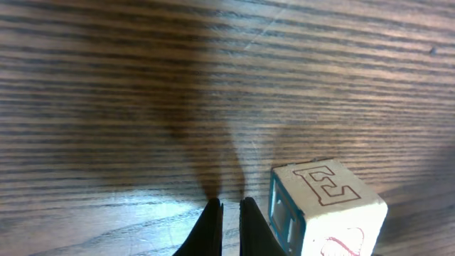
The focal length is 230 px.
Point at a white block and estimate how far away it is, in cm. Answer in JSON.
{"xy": [328, 210], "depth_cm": 7.5}
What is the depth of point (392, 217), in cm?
13.3
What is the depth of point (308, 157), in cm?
10.0
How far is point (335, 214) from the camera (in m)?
0.074
